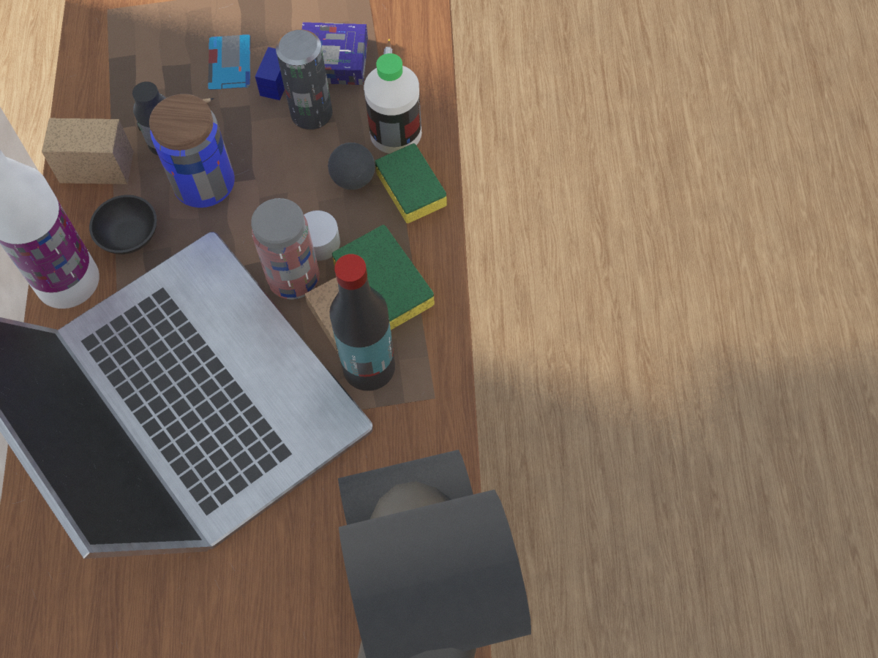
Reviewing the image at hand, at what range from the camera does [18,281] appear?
1936 millimetres

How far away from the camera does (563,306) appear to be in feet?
7.42

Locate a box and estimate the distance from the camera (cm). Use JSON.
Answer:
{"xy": [88, 150], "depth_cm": 135.7}

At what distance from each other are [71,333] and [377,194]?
0.40 meters

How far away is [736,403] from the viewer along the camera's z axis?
2165 millimetres

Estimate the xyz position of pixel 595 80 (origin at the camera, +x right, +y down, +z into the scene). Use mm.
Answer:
(342, -542, 2502)

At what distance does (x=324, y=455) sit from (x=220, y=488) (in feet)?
0.38

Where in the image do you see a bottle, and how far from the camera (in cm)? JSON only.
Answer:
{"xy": [393, 104], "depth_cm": 134.2}

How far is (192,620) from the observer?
118.1 centimetres

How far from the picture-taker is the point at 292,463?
1240 mm

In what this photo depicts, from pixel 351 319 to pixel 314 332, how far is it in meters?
0.18

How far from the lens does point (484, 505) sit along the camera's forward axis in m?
0.79

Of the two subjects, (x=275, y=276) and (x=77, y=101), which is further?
(x=77, y=101)

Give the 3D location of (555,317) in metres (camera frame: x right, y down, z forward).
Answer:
(0.229, -0.022, 2.252)

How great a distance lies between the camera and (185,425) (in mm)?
1262

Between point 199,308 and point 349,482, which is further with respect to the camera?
point 199,308

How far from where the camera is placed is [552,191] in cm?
238.0

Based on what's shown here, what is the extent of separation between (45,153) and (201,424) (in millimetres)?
388

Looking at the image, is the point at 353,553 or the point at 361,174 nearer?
the point at 353,553
